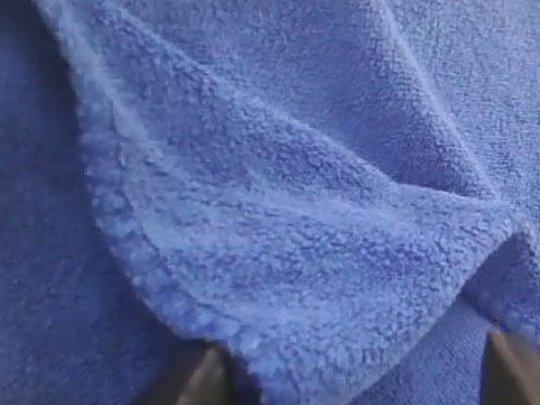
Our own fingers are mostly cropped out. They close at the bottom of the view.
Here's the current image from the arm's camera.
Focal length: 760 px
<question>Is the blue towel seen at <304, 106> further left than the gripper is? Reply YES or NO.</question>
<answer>YES</answer>
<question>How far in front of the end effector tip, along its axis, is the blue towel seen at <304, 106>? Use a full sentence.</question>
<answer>The gripper's remaining advance to be level with the blue towel seen at <304, 106> is 2.8 inches.</answer>
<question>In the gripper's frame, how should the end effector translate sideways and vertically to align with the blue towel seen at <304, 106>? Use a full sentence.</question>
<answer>The alignment correction needed for the blue towel seen at <304, 106> in the gripper frame is 0.5 inches left and 1.1 inches up.</answer>
